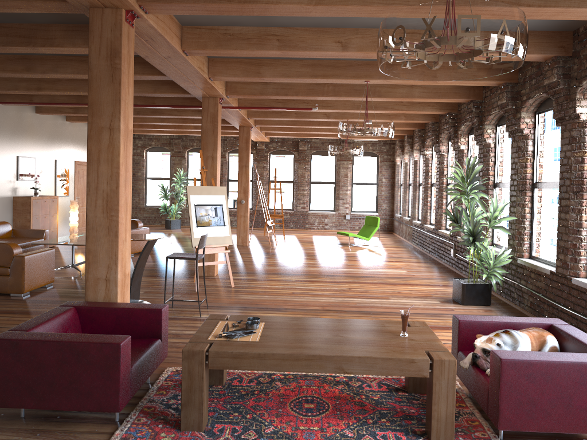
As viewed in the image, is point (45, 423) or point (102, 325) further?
point (102, 325)

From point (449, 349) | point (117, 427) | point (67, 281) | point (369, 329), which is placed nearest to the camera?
point (117, 427)

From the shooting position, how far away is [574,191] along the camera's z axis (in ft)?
18.4

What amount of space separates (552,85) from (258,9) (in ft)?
11.6

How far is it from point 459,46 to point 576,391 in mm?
2210

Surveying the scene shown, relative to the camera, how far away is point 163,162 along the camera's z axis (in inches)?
718

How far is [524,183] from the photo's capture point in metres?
7.00

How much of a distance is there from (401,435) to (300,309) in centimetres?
341

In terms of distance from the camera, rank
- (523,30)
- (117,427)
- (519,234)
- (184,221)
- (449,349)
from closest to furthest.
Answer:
(523,30), (117,427), (449,349), (519,234), (184,221)

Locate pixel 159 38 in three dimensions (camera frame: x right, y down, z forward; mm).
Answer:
(-1360, -1611, 5160)

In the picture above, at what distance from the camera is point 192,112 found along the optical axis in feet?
38.2

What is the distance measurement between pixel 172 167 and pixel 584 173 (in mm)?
14659

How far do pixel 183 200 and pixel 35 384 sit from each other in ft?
47.1

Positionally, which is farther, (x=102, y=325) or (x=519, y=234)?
(x=519, y=234)

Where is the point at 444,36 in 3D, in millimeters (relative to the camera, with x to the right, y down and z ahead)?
(739, -782, 2486)

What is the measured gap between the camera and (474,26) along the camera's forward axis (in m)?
2.46

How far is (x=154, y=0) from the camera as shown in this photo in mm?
4270

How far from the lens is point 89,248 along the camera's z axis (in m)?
4.34

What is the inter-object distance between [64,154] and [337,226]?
9.11m

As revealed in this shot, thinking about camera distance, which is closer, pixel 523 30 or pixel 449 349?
pixel 523 30

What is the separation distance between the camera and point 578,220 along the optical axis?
555 centimetres

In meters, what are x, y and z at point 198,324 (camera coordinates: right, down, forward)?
(-1.08, 1.46, 5.80)

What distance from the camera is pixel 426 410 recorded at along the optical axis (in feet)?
11.0
